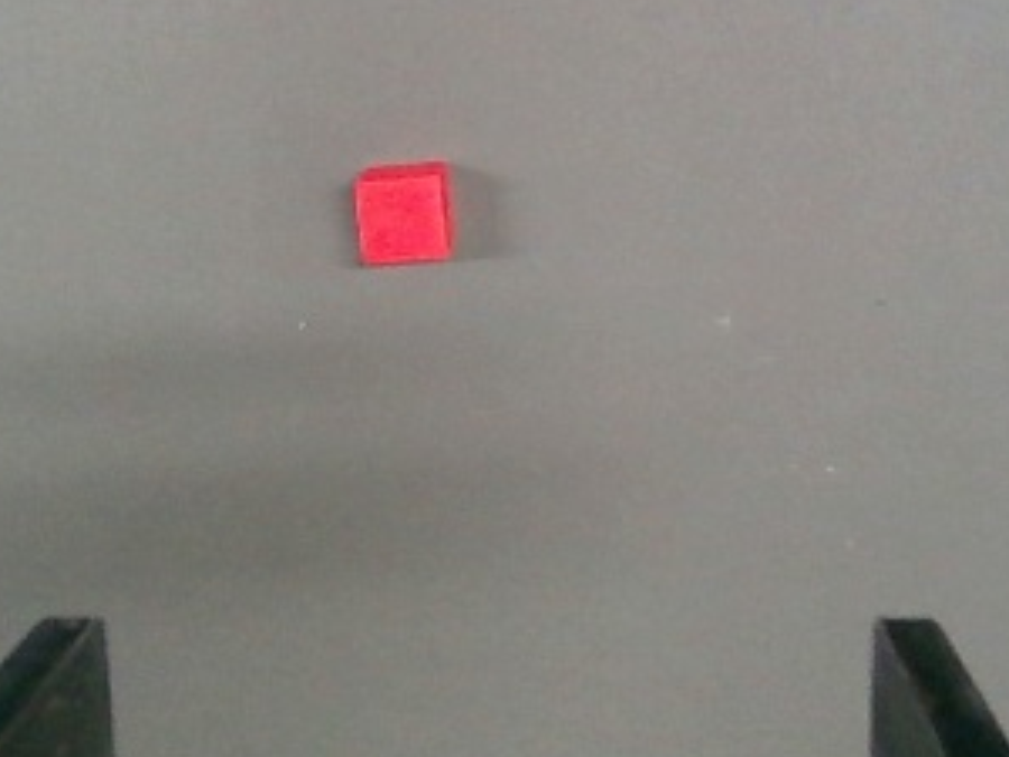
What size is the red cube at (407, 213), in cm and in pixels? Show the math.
Physical size ≈ 4.0 cm
Opposite edges: (359, 217), (453, 210)
Size in the image = √((453 − 359)² + (217 − 210)²) = 94 px
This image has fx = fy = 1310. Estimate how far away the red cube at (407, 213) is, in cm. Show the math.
Depth = focal length × physical size / size in the image = 1310 × 4.0 / 94 = 55.7 cm
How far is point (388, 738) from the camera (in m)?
0.623
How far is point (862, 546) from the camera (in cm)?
60.6
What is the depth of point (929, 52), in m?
0.563
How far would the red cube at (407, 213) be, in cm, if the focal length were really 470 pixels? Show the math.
Depth = focal length × physical size / size in the image = 470 × 4.0 / 94 = 20.0 cm
